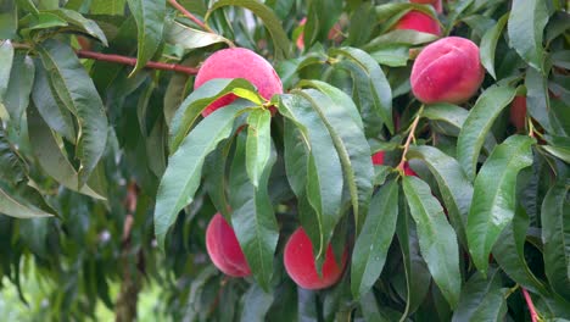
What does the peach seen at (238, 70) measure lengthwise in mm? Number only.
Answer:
76
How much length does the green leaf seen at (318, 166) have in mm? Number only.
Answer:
133
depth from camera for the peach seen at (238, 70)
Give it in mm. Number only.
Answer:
1167
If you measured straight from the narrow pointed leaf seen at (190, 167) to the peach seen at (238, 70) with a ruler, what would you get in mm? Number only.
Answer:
164
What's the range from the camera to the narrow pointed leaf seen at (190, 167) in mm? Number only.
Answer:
1034
